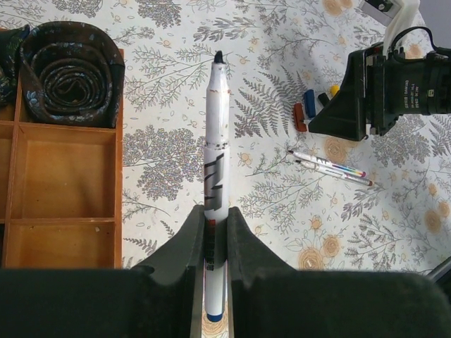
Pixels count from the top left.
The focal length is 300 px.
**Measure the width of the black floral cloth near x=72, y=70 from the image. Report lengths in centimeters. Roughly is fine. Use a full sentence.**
The physical width of the black floral cloth near x=72, y=70 comes out to 8 cm.

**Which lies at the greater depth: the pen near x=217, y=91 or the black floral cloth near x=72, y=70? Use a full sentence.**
Between the pen near x=217, y=91 and the black floral cloth near x=72, y=70, the object deeper in the scene is the black floral cloth.

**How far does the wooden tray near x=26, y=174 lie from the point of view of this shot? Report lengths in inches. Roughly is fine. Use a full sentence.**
Along the camera's viewing axis, the wooden tray near x=26, y=174 is 11 in out.

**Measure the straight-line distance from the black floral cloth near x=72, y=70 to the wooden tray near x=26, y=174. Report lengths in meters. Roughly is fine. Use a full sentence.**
The real-world distance between the black floral cloth near x=72, y=70 and the wooden tray near x=26, y=174 is approximately 0.11 m.

